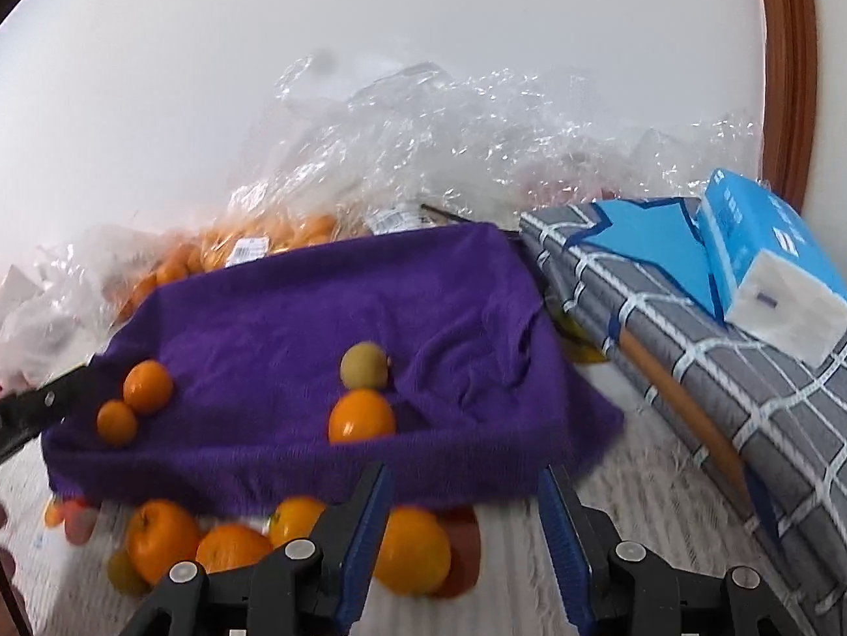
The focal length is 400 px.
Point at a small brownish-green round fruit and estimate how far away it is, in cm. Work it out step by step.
Pixel: (363, 365)
Edge pixels: (340, 365), (388, 365)
Apparent size = 388 - 340 = 48 px
Physical size: about 2.7 cm
Depth = focal length * physical size / apparent size = 400 * 2.7 / 48 = 22.5 cm
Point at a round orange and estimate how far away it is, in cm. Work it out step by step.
Pixel: (359, 415)
Edge pixels: (328, 420), (392, 409)
Apparent size = sqrt((392 - 328)^2 + (420 - 409)^2) = 65 px
Physical size: about 3.1 cm
Depth = focal length * physical size / apparent size = 400 * 3.1 / 65 = 19.1 cm
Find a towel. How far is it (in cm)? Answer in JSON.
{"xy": [251, 342], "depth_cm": 27.1}
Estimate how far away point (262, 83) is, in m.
0.32
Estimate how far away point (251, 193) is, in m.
0.38
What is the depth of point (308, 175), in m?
0.37
